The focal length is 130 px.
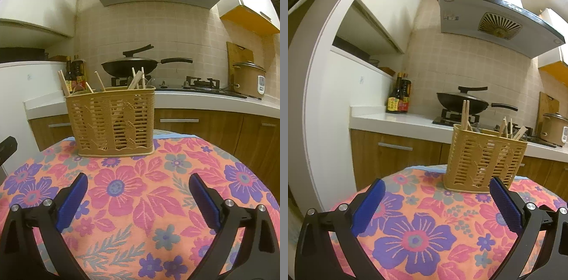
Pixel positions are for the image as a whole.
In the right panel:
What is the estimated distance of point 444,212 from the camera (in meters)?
0.222

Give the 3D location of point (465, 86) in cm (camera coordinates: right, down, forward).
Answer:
(29.3, -43.1, 97.0)

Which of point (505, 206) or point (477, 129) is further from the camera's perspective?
point (477, 129)

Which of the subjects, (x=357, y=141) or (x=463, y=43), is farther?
(x=463, y=43)

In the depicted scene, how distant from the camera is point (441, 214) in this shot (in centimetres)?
21.6

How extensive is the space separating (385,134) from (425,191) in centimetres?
30.2

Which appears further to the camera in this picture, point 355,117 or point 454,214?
point 355,117

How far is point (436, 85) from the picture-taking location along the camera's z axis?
3.258ft

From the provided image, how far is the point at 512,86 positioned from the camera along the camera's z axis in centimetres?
91.1

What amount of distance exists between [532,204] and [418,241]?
167mm

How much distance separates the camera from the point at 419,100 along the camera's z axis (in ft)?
3.387

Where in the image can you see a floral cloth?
(416, 232)

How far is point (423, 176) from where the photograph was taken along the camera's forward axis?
1.118 ft

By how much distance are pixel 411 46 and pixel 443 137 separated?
943 millimetres

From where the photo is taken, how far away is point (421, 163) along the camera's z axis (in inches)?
20.19

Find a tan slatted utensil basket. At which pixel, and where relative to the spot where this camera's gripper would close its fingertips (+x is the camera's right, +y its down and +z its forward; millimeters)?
(485, 159), offset (115, 5, 138)

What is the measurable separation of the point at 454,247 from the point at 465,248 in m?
0.018

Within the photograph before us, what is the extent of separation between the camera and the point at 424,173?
0.356 m

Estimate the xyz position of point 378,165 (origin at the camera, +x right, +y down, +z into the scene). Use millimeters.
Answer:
(-218, 109, 542)
